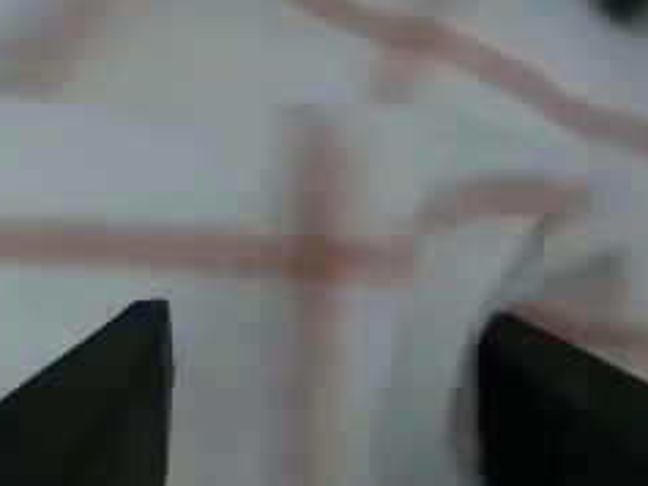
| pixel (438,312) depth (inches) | 5.1 |
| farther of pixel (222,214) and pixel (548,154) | pixel (548,154) |
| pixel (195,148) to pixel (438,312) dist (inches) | 1.7 |
